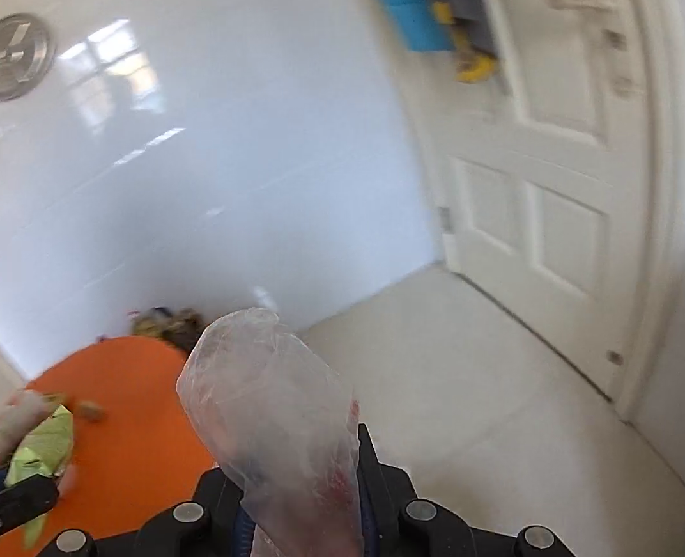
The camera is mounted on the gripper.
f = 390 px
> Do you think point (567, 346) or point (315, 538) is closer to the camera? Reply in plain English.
The nearer one is point (315, 538).
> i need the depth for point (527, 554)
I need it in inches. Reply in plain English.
Maybe 2.3 inches.
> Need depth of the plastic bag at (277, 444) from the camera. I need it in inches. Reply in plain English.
The depth is 3.6 inches.
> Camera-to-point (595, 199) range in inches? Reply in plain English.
Roughly 29.4 inches.
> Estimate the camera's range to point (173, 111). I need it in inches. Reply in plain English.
42.1 inches.
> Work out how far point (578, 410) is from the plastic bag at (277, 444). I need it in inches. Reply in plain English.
Estimated: 44.2 inches.
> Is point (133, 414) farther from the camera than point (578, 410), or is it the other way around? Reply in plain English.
Point (578, 410), I'd say.
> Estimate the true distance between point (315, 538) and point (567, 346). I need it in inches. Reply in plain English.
About 47.2 inches apart.
